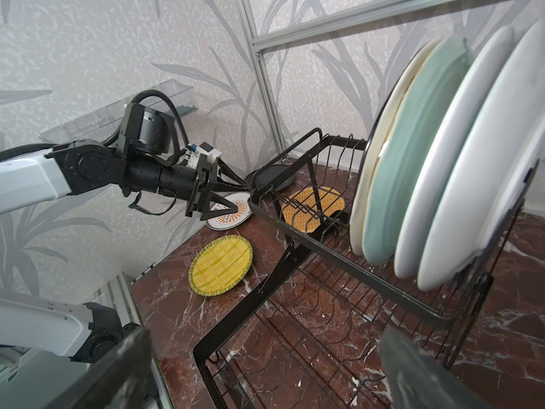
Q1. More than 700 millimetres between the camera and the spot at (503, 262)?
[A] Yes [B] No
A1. [B]

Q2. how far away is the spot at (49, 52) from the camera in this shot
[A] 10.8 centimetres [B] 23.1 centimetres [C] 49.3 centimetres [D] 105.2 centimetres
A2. [C]

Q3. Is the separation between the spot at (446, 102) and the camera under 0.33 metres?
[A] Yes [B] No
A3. [A]

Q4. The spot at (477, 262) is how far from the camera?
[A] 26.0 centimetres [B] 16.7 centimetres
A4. [B]

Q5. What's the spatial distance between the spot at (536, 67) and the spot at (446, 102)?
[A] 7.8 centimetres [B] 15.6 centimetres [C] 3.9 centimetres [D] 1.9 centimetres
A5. [C]

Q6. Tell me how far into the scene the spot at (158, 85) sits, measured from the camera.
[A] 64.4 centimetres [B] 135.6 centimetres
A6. [A]

